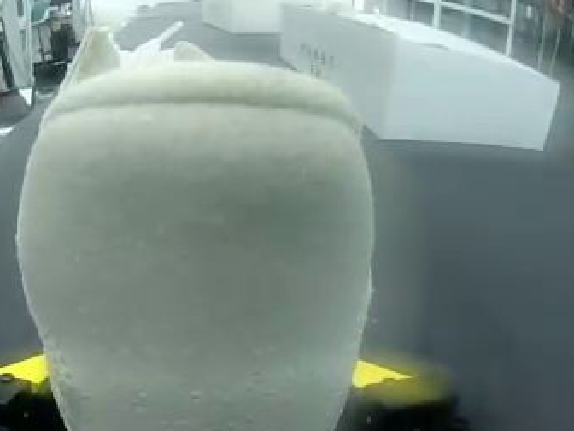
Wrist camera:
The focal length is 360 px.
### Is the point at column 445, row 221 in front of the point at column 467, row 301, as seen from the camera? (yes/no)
No.

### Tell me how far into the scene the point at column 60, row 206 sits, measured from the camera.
About 5.0cm from the camera.

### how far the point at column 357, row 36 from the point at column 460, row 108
That's roughly 12.9cm.

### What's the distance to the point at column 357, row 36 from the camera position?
The camera is 34.2cm from the point at column 357, row 36.

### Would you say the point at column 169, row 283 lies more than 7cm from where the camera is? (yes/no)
No.

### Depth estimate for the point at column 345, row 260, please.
Approximately 6.4cm.

